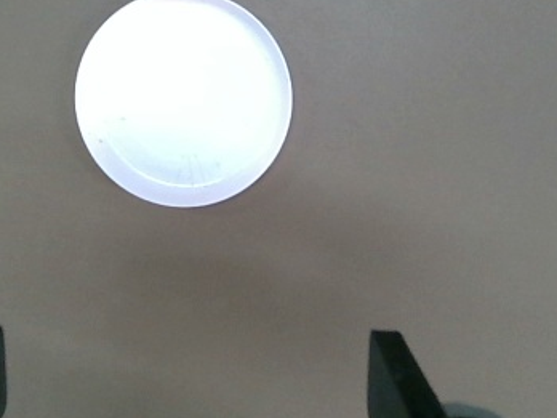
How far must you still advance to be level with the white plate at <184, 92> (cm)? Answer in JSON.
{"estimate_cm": 38.6}
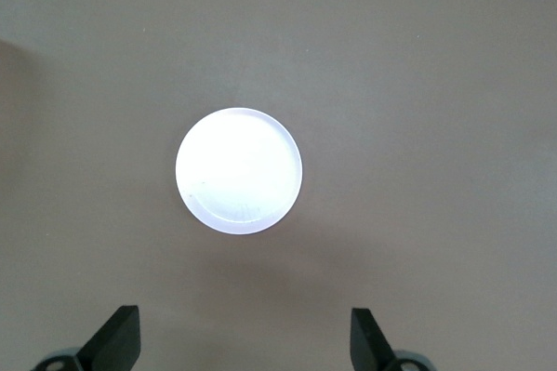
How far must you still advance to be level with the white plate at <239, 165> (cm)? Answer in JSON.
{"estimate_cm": 38.4}
